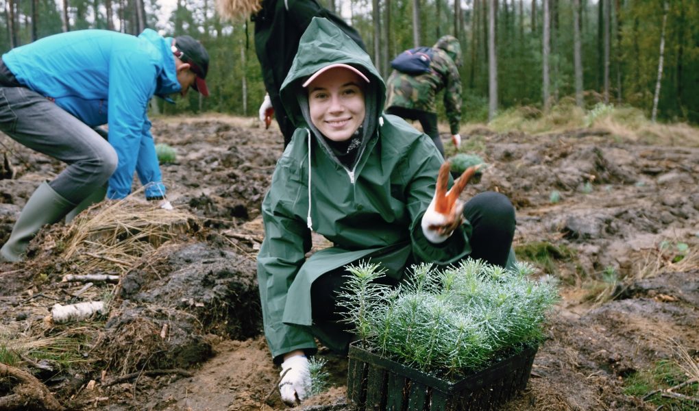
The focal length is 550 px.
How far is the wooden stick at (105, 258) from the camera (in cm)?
324.4
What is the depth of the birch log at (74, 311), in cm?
262.5
